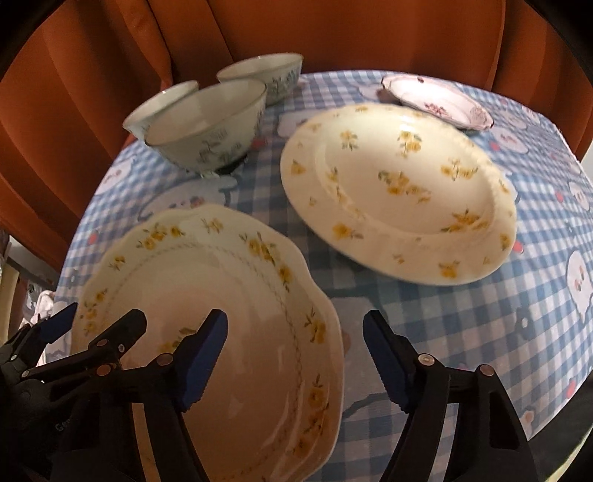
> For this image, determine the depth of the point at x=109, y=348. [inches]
~3.2 inches
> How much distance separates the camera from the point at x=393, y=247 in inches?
~4.6 inches
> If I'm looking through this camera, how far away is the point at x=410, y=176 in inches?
~6.9 inches
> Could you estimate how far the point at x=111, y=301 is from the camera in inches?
~5.6 inches
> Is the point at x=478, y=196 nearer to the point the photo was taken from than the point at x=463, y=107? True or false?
True
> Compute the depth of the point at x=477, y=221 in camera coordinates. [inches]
~5.1 inches
